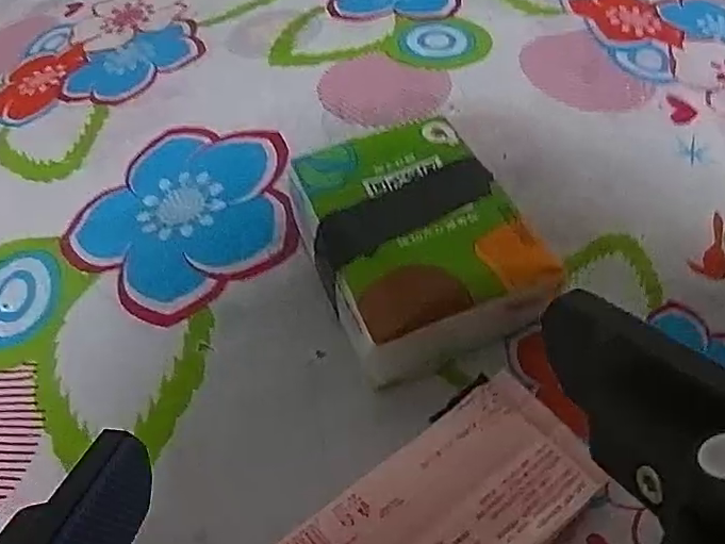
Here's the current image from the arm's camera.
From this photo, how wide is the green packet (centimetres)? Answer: 5.4 centimeters
